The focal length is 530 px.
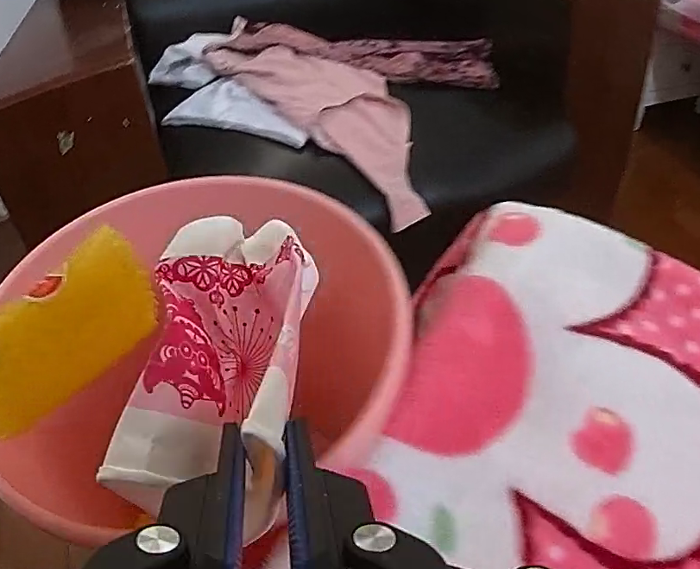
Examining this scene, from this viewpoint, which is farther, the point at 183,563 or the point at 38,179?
the point at 38,179

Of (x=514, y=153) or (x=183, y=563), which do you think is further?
(x=514, y=153)

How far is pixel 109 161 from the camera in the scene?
48.7cm

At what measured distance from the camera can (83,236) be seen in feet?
0.964

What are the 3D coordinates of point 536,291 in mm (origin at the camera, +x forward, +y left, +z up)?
(265, -97, -3)

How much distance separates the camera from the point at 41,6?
73.1 cm

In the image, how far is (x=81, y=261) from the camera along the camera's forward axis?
14.7 cm

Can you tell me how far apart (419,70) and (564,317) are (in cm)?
57.3

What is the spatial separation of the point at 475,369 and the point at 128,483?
169 millimetres

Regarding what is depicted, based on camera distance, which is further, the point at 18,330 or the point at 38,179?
the point at 38,179

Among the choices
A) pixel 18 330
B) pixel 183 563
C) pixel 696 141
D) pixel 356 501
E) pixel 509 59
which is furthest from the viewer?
pixel 696 141

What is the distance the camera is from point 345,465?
18.6 cm

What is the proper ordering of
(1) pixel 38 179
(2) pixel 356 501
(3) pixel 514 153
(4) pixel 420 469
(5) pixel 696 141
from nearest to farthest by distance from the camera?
(2) pixel 356 501, (4) pixel 420 469, (1) pixel 38 179, (3) pixel 514 153, (5) pixel 696 141

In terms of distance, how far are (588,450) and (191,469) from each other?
0.584 ft

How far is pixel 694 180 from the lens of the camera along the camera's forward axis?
3.999ft

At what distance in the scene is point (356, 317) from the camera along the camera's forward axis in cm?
27.9

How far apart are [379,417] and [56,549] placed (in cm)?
69.3

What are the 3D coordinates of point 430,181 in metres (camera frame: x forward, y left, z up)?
(0.629, -0.098, 0.122)

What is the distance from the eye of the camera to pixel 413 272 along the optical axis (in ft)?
2.224

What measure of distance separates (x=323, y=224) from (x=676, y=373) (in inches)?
8.17

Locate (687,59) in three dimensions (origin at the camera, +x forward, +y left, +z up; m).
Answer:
(1.290, -1.068, 0.680)

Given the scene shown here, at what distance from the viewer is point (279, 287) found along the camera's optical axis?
0.484 ft
